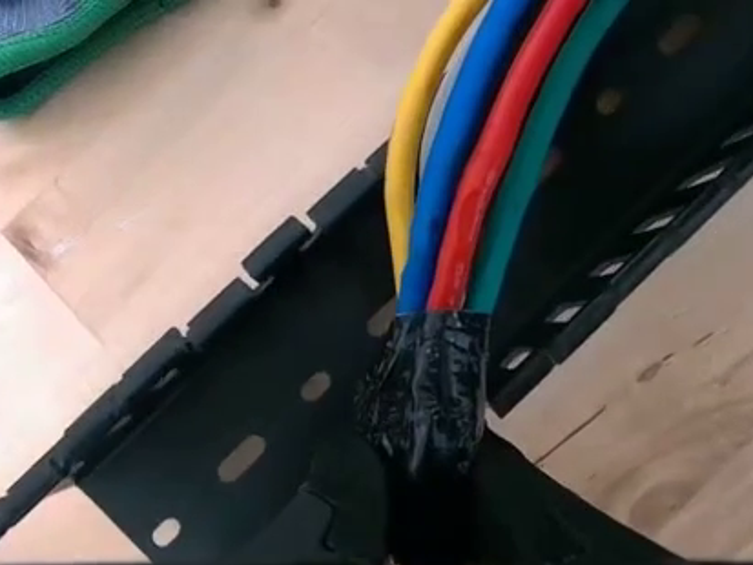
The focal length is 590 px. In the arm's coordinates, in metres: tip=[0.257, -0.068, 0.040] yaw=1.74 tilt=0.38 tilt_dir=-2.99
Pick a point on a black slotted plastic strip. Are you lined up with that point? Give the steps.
Black slotted plastic strip: at (210, 429)
Going straight down, the gripper lands at: (409, 412)
Error right in the image ≈ -0.052 m
Error up in the image ≈ -0.004 m
Image right, in the arm's axes = (cos(yaw), sin(yaw)) = (cos(1.74), sin(1.74)) = (-0.168, 0.986)
Image up, in the arm's axes = (-sin(yaw), cos(yaw)) = (-0.986, -0.168)
Move = error right × image right + error up × image up = -0.052 × (-0.168, 0.986) + (-0.004) × (-0.986, -0.168) = (0.013, -0.051) m
Target = tip + move = (0.257, -0.068) + (0.013, -0.051) = (0.270, -0.119) m
Distance to move = √(0.013² + (-0.051)²) = 0.053 m
Lined up (within 0.02 m)? 0.053 ≥ 0.02, so no
